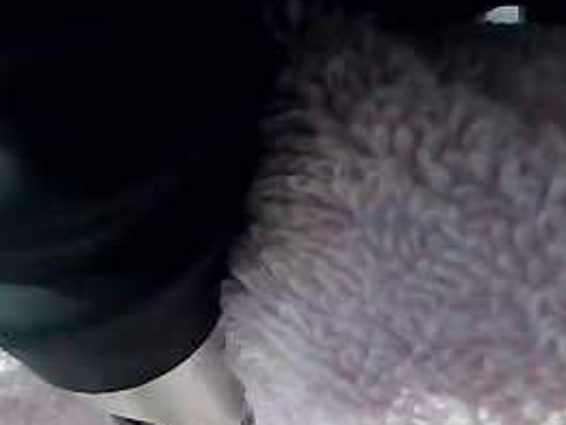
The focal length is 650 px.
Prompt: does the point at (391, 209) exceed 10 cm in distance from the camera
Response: No.

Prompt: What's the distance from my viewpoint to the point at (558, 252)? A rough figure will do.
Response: 7 cm.

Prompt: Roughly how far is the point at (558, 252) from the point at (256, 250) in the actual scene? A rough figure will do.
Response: 3 cm.

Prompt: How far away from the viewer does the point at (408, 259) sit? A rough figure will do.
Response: 7 cm.

